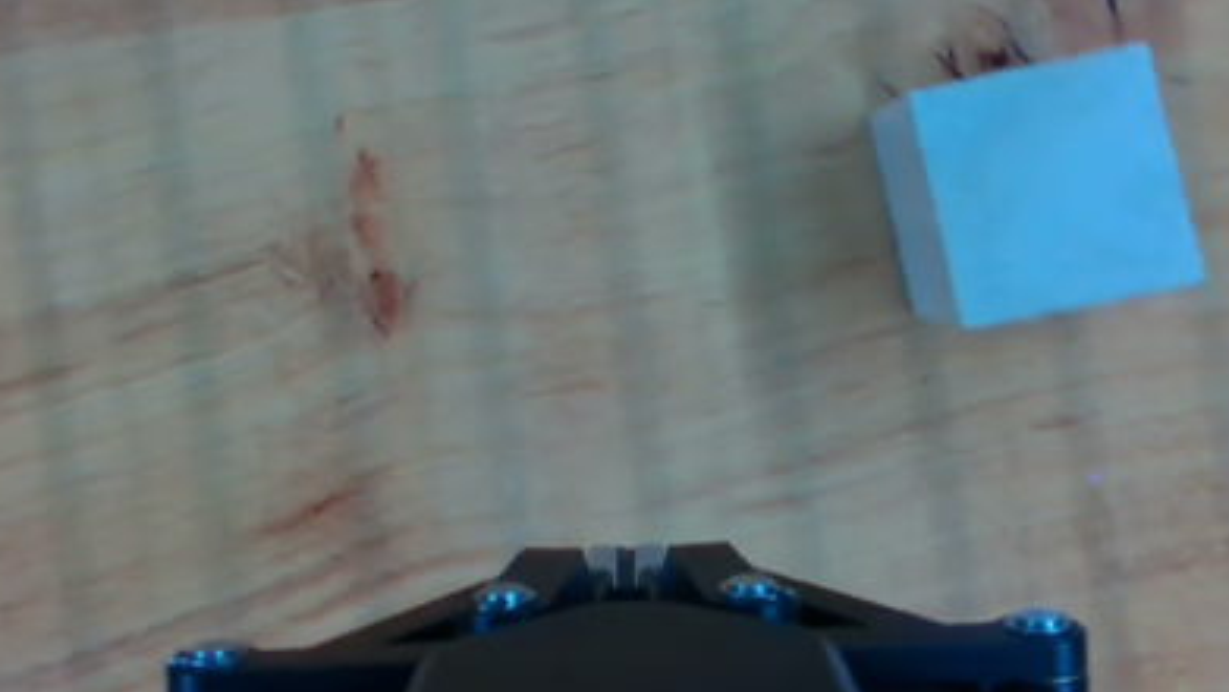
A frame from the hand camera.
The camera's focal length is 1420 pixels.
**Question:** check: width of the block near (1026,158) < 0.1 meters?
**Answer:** yep

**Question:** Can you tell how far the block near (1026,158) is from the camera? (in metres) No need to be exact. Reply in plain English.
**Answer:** That's 0.34 meters.

